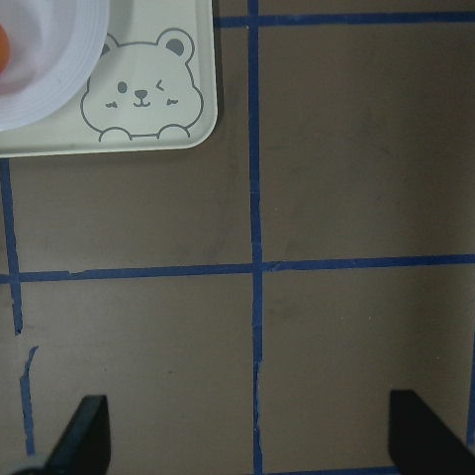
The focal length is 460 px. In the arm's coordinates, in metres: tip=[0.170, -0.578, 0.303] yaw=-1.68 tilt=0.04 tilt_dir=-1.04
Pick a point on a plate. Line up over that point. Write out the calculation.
Plate: pixel (61, 95)
Going straight down, the gripper lands at: (213, 269)
Error right in the picture ≈ -0.138 m
Error up in the picture ≈ 0.170 m
Picture right, in the arm's axes = (cos(yaw), sin(yaw)) = (cos(-1.68), sin(-1.68)) = (-0.109, -0.994)
Picture up, in the arm's axes = (-sin(yaw), cos(yaw)) = (0.994, -0.109)
Move = error right × picture right + error up × picture up = -0.138 × (-0.109, -0.994) + 0.170 × (0.994, -0.109) = (0.184, 0.119) m
Target = tip + move = (0.170, -0.578) + (0.184, 0.119) = (0.354, -0.459) m
Length of the move = √(0.184² + 0.119²) = 0.219 m
Already lined up (within 0.02 m)? 0.219 ≥ 0.02, so no
